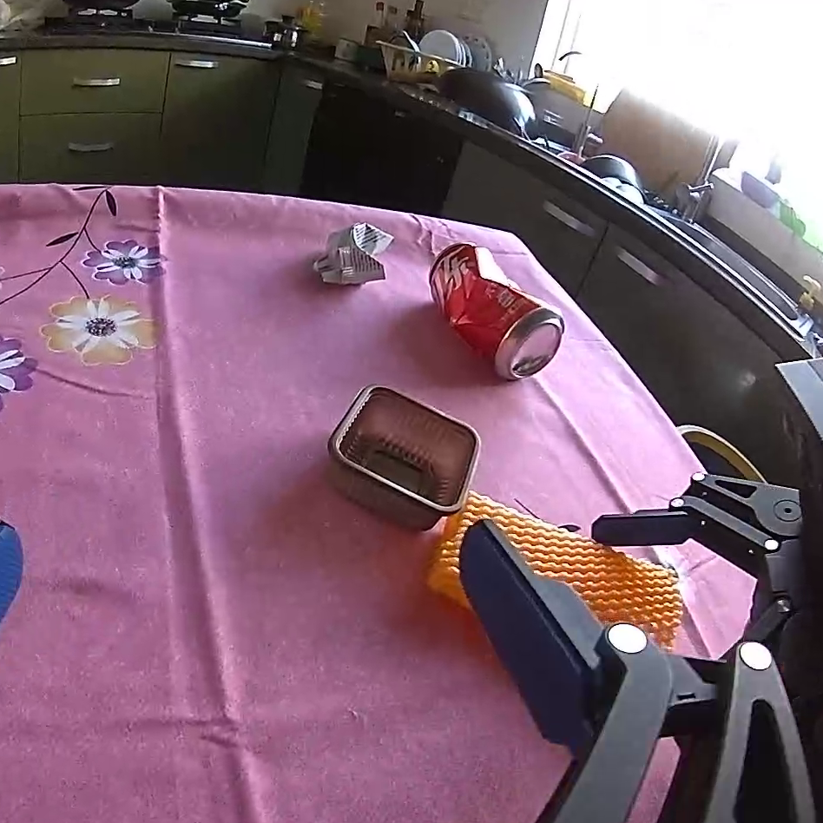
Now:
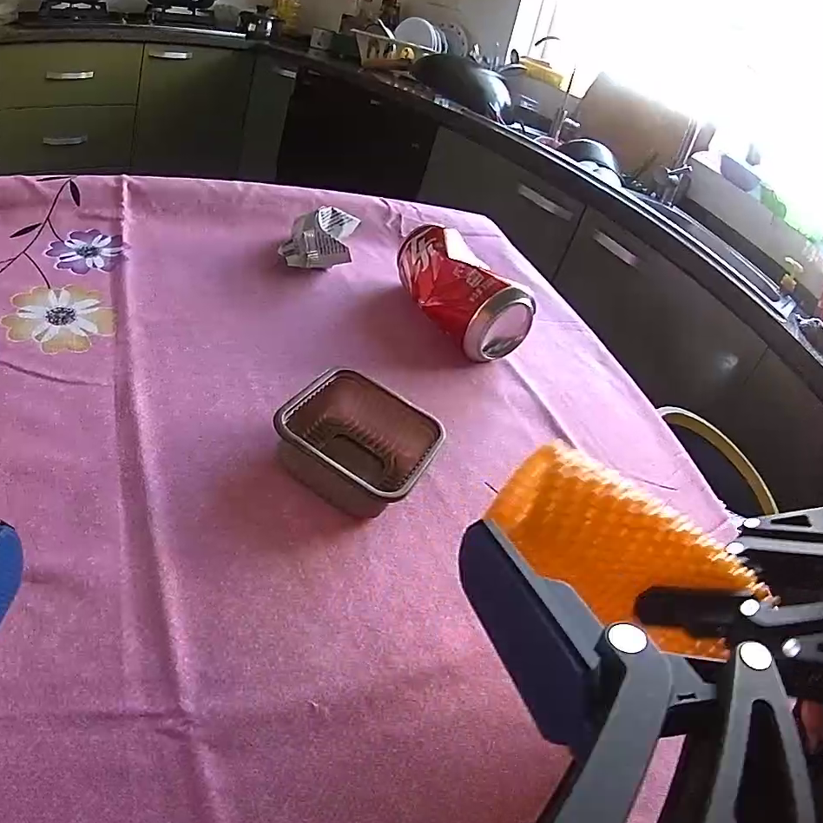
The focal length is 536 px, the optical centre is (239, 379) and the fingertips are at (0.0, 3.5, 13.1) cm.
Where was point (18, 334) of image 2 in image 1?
[59, 344]
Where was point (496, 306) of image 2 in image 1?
[526, 326]
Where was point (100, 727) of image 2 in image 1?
[147, 734]
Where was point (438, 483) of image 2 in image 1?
[472, 499]
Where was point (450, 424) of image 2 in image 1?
[482, 442]
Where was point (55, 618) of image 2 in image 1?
[103, 628]
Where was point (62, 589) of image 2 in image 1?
[108, 599]
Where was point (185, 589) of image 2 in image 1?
[230, 600]
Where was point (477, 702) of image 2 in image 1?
[506, 710]
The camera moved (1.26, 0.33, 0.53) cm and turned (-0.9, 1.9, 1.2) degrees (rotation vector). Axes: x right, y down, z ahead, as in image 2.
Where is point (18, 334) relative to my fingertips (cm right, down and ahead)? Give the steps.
In image 1: (59, 344)
Lens distortion: too large to triangulate
Estimated depth ≈ 29.5 cm
Right of the camera ≈ -13.0 cm
Down from the camera ≈ -2.6 cm
Offset = (right, down, depth) - fingertips = (-13.0, -2.6, 29.5) - (0.0, 3.5, 13.1) = (-13.0, -6.1, 16.4) cm
If I closed now, would that point be between the fingertips? no
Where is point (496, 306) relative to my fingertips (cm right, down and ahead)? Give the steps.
In image 1: (526, 326)
Lens distortion: too large to triangulate
Estimated depth ≈ 31.8 cm
Right of the camera ≈ 16.7 cm
Down from the camera ≈ -4.7 cm
Offset = (right, down, depth) - fingertips = (16.7, -4.7, 31.8) - (0.0, 3.5, 13.1) = (16.7, -8.2, 18.7) cm
If I closed now, would that point be between the fingertips? no
